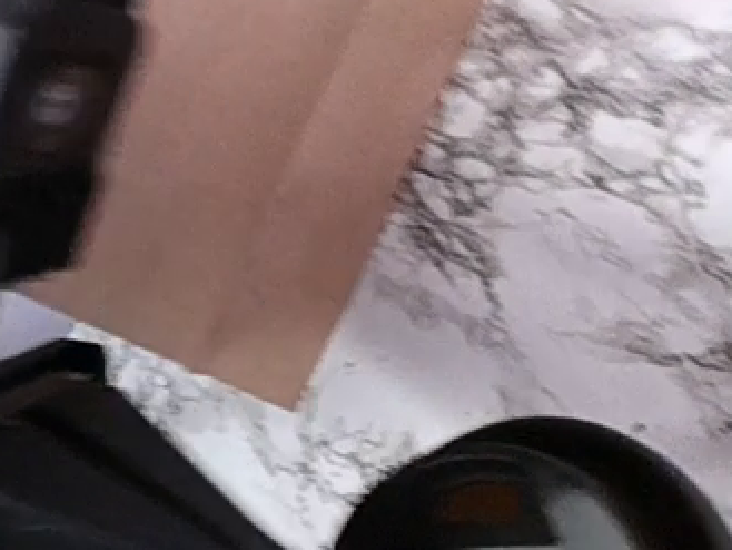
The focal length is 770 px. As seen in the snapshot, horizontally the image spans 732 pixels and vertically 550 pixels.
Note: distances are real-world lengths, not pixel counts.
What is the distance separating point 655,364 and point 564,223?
0.073m

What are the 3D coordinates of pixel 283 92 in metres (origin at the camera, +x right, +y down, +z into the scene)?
(-0.033, -0.079, 0.324)

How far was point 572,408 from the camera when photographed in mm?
257

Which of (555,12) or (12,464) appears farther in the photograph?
(555,12)

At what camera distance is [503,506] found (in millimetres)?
121

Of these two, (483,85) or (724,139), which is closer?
(724,139)

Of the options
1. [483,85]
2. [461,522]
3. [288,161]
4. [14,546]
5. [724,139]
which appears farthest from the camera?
[483,85]

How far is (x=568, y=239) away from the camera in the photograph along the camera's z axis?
0.953ft

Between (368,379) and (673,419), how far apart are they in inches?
5.59

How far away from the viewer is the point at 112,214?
284 millimetres

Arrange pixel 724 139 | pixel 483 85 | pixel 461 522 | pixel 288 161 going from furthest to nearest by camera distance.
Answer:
pixel 483 85 > pixel 288 161 > pixel 724 139 > pixel 461 522

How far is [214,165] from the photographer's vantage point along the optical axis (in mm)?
309

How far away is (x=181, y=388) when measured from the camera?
434 millimetres

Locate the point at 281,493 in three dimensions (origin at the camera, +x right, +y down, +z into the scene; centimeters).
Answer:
(-3.7, 9.9, 33.7)

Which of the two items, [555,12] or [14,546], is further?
[555,12]

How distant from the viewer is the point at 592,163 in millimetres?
298

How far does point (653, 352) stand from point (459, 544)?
147 millimetres

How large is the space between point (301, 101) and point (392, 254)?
8.2 cm

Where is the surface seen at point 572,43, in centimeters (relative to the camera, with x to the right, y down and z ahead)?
(9.6, -10.5, 33.3)

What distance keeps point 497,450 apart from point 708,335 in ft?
0.461

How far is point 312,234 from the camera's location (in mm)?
345

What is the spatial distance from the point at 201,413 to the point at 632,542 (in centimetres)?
33.2

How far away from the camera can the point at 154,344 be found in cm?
30.5
